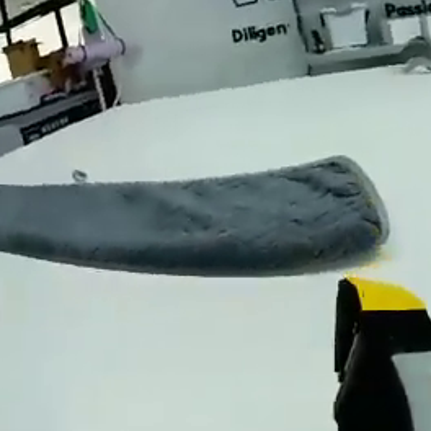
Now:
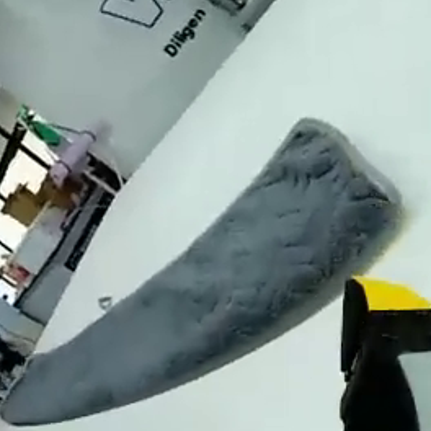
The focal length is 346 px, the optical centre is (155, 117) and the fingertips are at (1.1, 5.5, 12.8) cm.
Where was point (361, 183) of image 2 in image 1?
[372, 213]
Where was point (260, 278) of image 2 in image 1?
[258, 230]
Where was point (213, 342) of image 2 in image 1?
[195, 254]
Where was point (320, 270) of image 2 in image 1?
[317, 247]
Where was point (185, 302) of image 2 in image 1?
[175, 214]
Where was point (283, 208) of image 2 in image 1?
[296, 199]
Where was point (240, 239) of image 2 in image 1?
[246, 199]
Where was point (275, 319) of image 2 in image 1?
[262, 263]
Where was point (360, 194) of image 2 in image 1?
[369, 218]
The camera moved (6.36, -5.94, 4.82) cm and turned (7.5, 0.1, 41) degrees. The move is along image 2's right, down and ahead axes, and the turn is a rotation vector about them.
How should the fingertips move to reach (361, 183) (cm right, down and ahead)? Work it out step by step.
In image 1: (372, 213)
Lens distortion: too large to triangulate
Depth by eye ≈ 15.3 cm
Right of the camera ≈ 10.6 cm
Down from the camera ≈ 3.4 cm
From the fingertips = (right, down, depth) − fingertips = (10.6, 3.4, 15.3) − (1.1, 5.5, 12.8) = (9.5, -2.1, 2.5) cm
Between the fingers? no
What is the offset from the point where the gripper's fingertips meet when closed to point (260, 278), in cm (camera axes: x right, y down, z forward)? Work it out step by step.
In image 1: (258, 230)
Lens distortion: too large to triangulate
Depth by eye ≈ 19.8 cm
Right of the camera ≈ 6.7 cm
Down from the camera ≈ 10.4 cm
From the fingertips = (right, down, depth) − fingertips = (6.7, 10.4, 19.8) − (1.1, 5.5, 12.8) = (5.6, 4.9, 7.0) cm
Between the fingers? no
